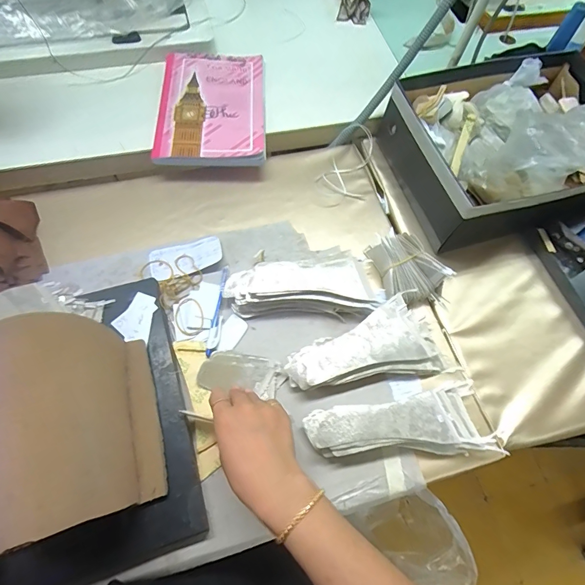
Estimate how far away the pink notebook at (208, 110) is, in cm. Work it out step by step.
Opposite edges: (158, 111), (265, 111)
True span parallel to the image plane ≈ 17.8 cm
Span in the image = 265 − 158 = 107 px
Focal length ≈ 370 px
Distance = focal length × true span ÷ span in the image = 370 × 17.8 ÷ 107 = 61.6 cm
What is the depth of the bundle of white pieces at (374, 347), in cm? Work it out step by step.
Opposite edges: (301, 390), (423, 320)
True span parallel to the image plane ≈ 17.7 cm
Span in the image = √((423 − 301)² + (390 − 320)²) = 141 px
Distance = focal length × true span ÷ span in the image = 370 × 17.7 ÷ 141 = 46.4 cm
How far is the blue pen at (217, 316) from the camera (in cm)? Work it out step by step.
Opposite edges: (228, 268), (208, 357)
True span parallel to the image plane ≈ 12.1 cm
Span in the image = √((228 − 208)² + (357 − 268)²) = 91 px
Distance = focal length × true span ÷ span in the image = 370 × 12.1 ÷ 91 = 49.2 cm
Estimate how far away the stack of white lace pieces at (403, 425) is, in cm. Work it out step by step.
Opposite edges: (307, 437), (494, 435)
True span parallel to the image plane ≈ 21.8 cm
Span in the image = √((494 − 307)² + (437 − 435)²) = 187 px
Distance = focal length × true span ÷ span in the image = 370 × 21.8 ÷ 187 = 43.1 cm
